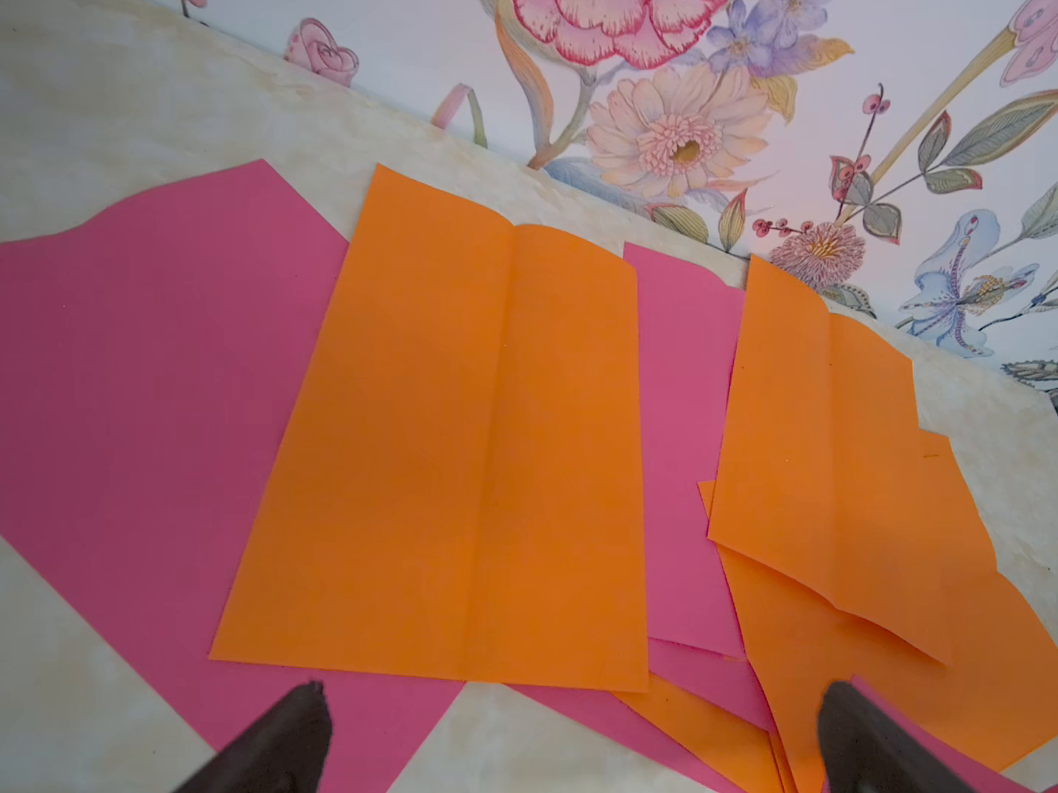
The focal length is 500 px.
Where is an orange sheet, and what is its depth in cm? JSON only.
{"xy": [445, 548], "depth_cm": 26.4}
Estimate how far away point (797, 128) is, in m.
0.388
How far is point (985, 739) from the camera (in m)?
0.362
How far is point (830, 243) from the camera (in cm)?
48.0
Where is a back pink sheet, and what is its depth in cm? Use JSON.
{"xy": [87, 365], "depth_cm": 23.4}
